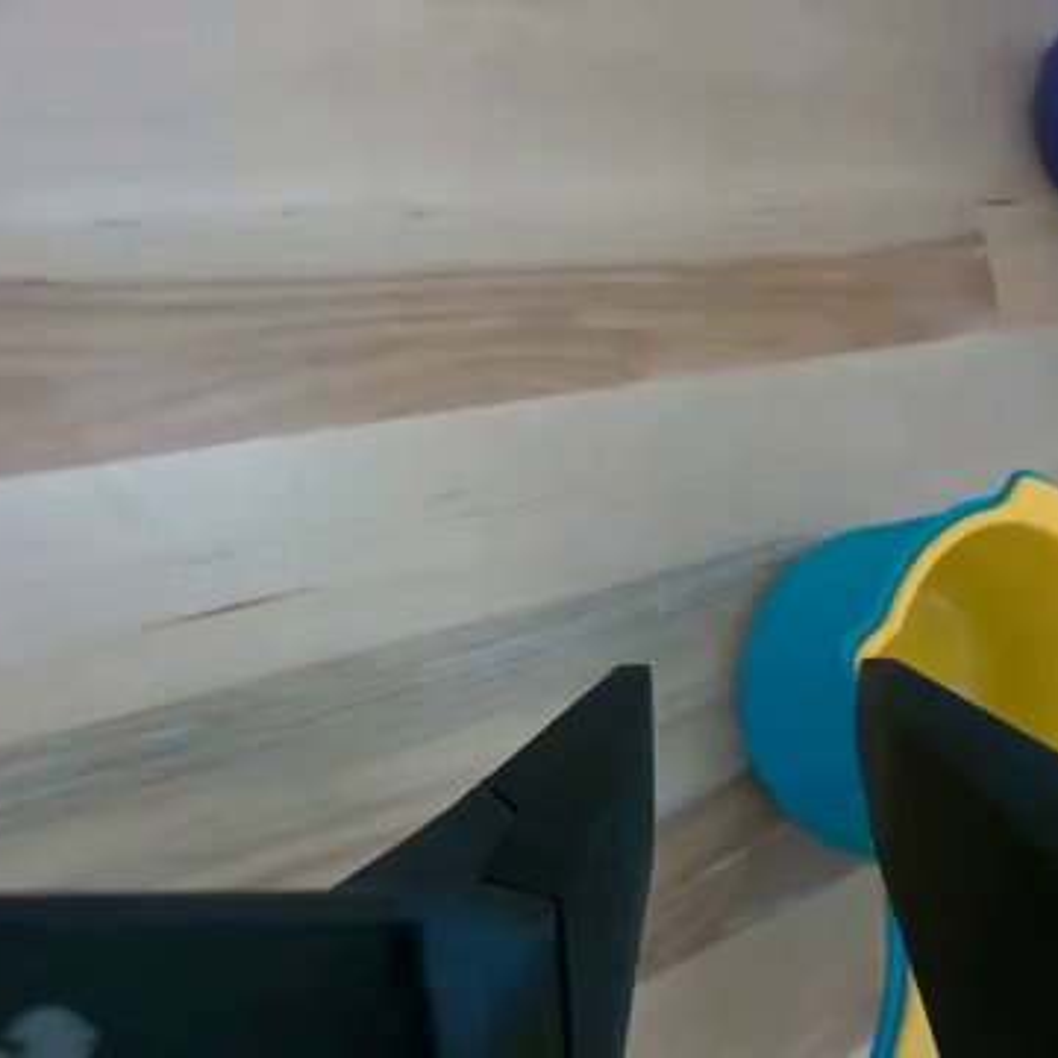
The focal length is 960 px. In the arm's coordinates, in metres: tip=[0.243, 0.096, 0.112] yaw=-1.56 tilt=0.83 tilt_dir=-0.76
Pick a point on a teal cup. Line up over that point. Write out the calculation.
Teal cup: at (803, 721)
Where the gripper would land: (408, 719)
Gap right in the image ≈ 0.075 m
Gap up in the image ≈ 0.000 m
Image right, in the arm's axes = (cos(yaw), sin(yaw)) = (cos(-1.56), sin(-1.56)) = (0.011, -1.000)
Image up, in the arm's axes = (-sin(yaw), cos(yaw)) = (1.000, 0.011)
Move = gap right · image right + gap up · image up = 0.075 · (0.011, -1.000) + 0.000 · (1.000, 0.011) = (0.001, -0.075) m
Target = tip + move = (0.243, 0.096) + (0.001, -0.075) = (0.244, 0.021) m
Distance to move = √(0.001² + (-0.075)²) = 0.075 m
Lined up before the move (within 0.02 m)? 0.075 ≥ 0.02, so no
